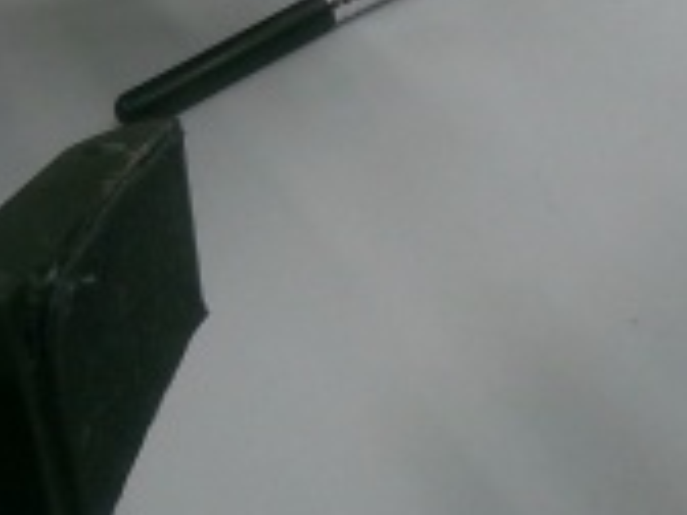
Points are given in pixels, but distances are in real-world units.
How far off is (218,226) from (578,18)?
5.14 inches

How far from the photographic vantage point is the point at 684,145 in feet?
0.763

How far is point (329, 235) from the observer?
23.7cm

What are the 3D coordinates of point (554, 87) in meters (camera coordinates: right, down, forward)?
(0.063, -0.050, 0.256)

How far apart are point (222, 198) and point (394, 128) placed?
0.053m

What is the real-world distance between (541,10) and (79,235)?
0.231 m

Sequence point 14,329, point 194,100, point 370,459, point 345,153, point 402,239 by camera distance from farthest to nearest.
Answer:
point 194,100 > point 345,153 > point 402,239 > point 370,459 > point 14,329

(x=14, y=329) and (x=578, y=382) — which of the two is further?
(x=578, y=382)

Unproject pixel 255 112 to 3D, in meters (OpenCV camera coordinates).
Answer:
(-0.026, -0.044, 0.273)

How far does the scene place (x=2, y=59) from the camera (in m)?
0.314

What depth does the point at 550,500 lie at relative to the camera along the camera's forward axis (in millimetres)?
180

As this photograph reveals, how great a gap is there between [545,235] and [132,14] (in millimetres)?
176

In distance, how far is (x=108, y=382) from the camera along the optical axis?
0.275 ft

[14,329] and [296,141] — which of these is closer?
[14,329]

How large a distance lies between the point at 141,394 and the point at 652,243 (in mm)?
157

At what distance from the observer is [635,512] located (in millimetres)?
175

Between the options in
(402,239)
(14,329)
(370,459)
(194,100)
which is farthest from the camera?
(194,100)

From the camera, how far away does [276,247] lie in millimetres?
238

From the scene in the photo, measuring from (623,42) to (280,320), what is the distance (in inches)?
5.34

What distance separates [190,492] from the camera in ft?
0.654

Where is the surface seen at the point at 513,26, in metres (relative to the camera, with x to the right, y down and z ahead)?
(0.055, -0.074, 0.277)

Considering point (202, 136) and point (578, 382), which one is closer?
point (578, 382)

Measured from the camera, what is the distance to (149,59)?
29.9cm
